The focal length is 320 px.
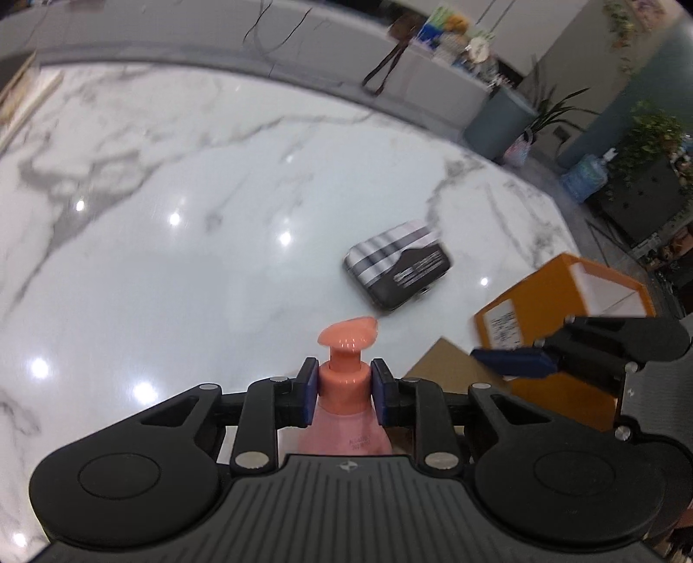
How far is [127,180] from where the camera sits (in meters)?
0.227

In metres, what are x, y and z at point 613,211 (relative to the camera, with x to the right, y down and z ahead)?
(2.361, -0.690, 2.092)

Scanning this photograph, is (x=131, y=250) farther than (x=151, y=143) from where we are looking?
No

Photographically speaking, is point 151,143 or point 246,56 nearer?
point 151,143

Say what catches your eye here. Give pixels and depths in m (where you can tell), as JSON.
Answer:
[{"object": "brown box", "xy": [447, 364], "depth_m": 0.191}, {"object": "open orange box", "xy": [563, 312]}, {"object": "white marble worktop", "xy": [195, 216], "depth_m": 0.240}, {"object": "pink pump bottle", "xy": [344, 426], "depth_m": 0.135}]

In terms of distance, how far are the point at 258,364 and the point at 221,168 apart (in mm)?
187

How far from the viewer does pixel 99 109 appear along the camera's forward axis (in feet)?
0.814

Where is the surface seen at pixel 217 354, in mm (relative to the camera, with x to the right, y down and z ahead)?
(-85, 43, 197)

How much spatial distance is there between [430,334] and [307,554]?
25.2cm

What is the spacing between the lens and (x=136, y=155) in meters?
0.242

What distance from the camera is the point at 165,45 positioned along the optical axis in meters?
1.019

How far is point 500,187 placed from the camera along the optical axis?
1.634 feet

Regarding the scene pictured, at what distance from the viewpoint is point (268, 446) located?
6.6 cm

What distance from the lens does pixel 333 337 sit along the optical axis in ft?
0.468

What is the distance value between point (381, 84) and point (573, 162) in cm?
175.9

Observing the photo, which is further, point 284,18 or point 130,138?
point 284,18

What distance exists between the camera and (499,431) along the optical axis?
0.214ft

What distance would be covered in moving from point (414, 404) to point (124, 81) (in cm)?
48.1
